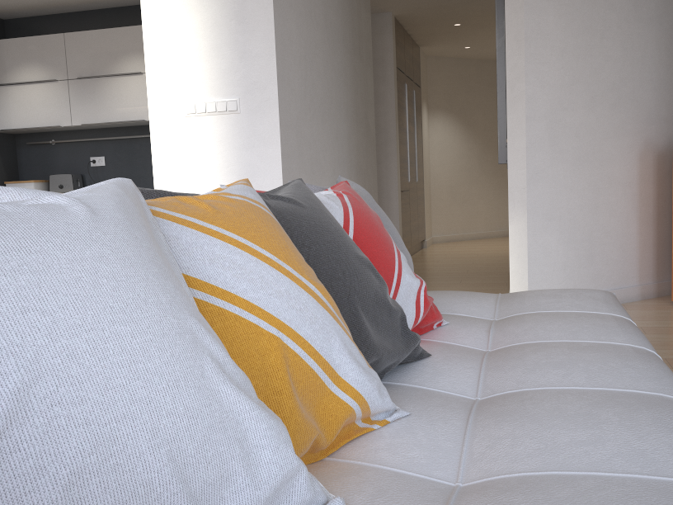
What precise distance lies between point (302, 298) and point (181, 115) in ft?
10.4

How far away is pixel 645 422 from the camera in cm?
112

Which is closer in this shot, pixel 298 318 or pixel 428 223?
pixel 298 318

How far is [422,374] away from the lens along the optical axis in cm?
149

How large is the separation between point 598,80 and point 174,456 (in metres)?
4.33

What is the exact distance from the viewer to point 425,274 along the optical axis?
6620 mm

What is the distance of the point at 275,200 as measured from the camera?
1438 millimetres

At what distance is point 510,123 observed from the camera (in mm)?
4243

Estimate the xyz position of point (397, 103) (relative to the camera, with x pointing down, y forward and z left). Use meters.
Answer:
(-1.50, 7.42, -0.61)

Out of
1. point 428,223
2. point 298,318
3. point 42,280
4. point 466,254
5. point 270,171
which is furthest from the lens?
point 428,223

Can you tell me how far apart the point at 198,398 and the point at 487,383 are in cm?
89

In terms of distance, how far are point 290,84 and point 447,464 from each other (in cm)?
329

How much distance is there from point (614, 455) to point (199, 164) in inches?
130

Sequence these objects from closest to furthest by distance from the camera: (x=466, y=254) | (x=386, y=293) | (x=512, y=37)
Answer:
(x=386, y=293), (x=512, y=37), (x=466, y=254)

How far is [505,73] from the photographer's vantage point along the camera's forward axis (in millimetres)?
4302

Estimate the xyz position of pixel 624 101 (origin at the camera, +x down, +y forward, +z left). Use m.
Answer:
(-0.94, 4.56, -1.80)

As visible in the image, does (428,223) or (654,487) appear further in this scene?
(428,223)

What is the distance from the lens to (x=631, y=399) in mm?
1252

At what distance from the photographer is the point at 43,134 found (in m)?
6.96

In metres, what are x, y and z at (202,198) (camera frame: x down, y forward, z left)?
(-0.08, 1.14, 0.21)

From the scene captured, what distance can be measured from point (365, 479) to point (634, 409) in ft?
1.66

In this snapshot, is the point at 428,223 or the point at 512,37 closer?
the point at 512,37

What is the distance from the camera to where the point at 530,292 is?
8.02 ft
